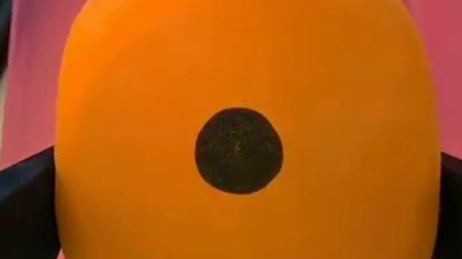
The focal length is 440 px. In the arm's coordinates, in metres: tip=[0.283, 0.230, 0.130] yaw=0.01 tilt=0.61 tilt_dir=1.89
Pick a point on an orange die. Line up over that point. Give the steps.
Orange die: at (243, 136)
Spot straight below the gripper: (232, 162)
Gap right in the image ≈ 0.005 m
Gap up in the image ≈ 0.004 m
Image right, in the arm's axes = (cos(yaw), sin(yaw)) = (cos(0.01), sin(0.01)) = (1.000, 0.010)
Image up, in the arm's axes = (-sin(yaw), cos(yaw)) = (-0.010, 1.000)
Move = gap right × image right + gap up × image up = 0.005 × (1.000, 0.010) + 0.004 × (-0.010, 1.000) = (0.005, 0.004) m
Goal = tip + move = (0.283, 0.230) + (0.005, 0.004) = (0.288, 0.234) m
Length of the move = √(0.005² + 0.004²) = 0.006 m
Already lined up (within 0.02 m)? 0.006 < 0.02, so yes
